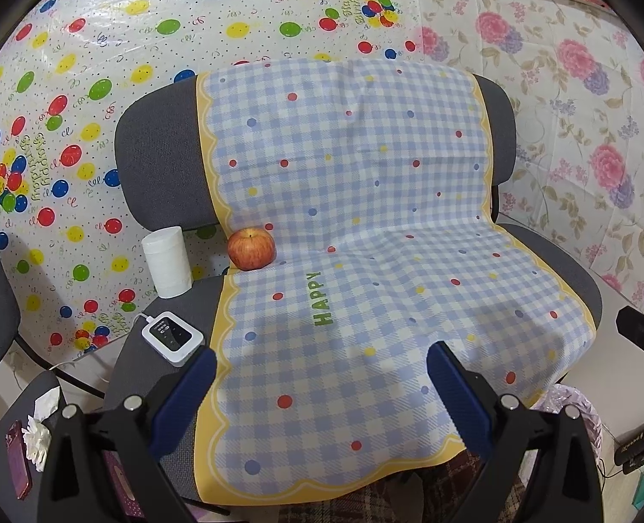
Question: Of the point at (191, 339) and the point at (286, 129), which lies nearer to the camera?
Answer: The point at (191, 339).

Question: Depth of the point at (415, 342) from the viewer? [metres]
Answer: Looks like 0.263 m.

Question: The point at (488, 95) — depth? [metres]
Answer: About 0.415 m from the camera.

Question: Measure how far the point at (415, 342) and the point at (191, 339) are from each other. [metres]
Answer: They're about 0.267 m apart.

